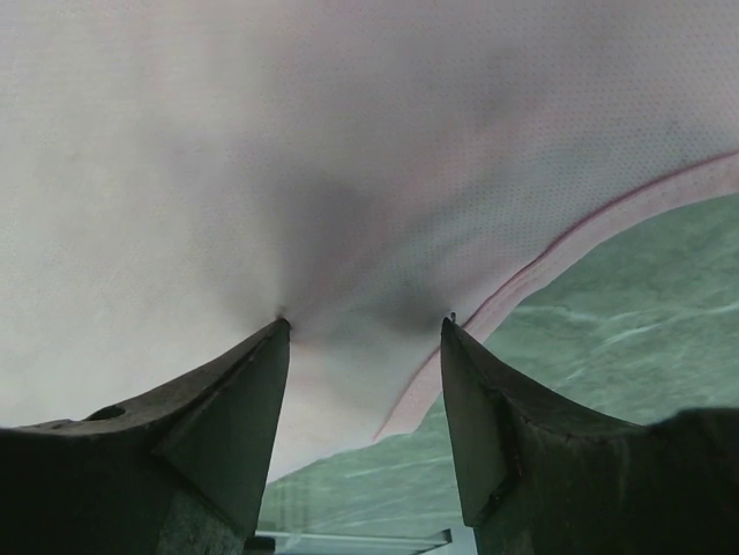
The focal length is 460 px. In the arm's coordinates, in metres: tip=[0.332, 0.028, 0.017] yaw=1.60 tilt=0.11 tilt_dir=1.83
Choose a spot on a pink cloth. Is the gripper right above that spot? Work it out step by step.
Pink cloth: at (358, 170)
Spot straight below the gripper: (361, 318)
Error right in the image: about 0.002 m
Error up in the image: about 0.057 m
Image right, in the arm's axes = (cos(yaw), sin(yaw)) = (cos(1.60), sin(1.60)) = (-0.029, 1.000)
Image up, in the arm's axes = (-sin(yaw), cos(yaw)) = (-1.000, -0.029)
Move = error right * image right + error up * image up = 0.002 * (-0.029, 1.000) + 0.057 * (-1.000, -0.029) = (-0.057, 0.000) m
Goal = tip + move = (0.332, 0.028) + (-0.057, 0.000) = (0.275, 0.028) m
Length of the move = sqrt((-0.057)^2 + 0.000^2) = 0.057 m
Lined up (within 0.02 m)? 0.057 >= 0.02, so no
